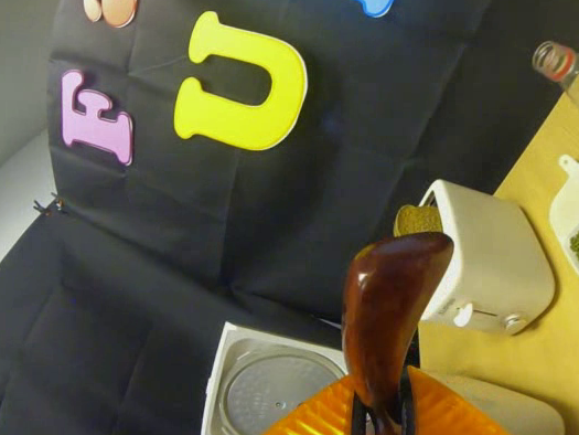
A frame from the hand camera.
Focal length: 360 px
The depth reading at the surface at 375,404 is four inches.
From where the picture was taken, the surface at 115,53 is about thirty inches away.
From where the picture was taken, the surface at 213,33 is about twenty-six inches away.
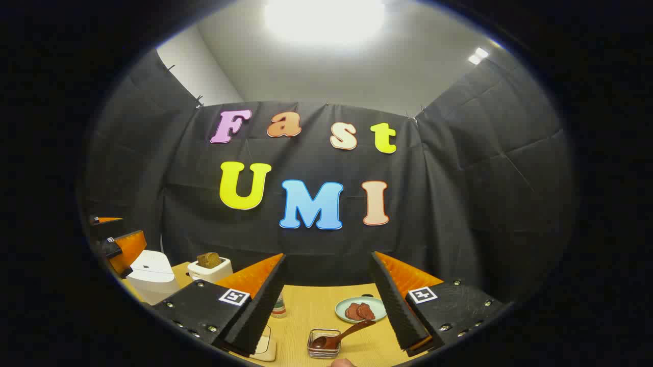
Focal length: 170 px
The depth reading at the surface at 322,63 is sixty-four inches.
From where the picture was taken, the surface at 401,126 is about forty-six inches away.
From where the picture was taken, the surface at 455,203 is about twenty-seven inches away.
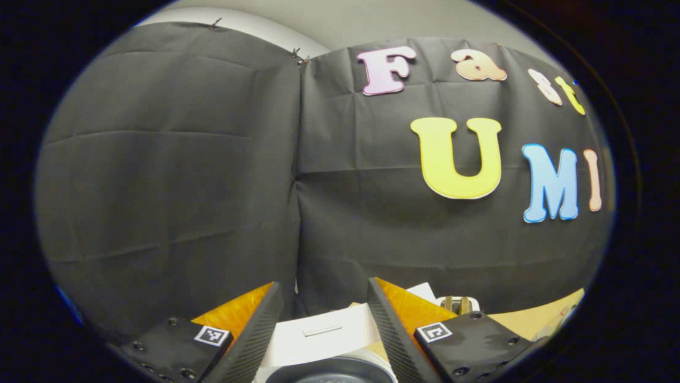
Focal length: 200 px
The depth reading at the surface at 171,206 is seventeen inches.
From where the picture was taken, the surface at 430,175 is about twenty-five inches away.
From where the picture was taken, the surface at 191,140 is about twenty inches away.
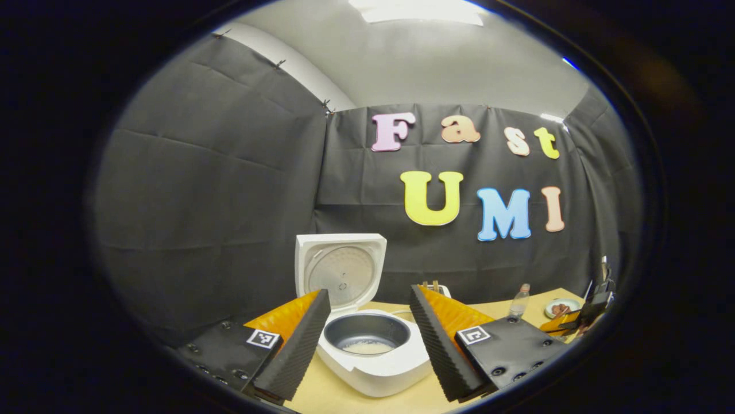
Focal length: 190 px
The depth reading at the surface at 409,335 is fourteen inches.
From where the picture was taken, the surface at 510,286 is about twenty-eight inches away.
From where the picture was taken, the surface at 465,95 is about eighty-one inches away.
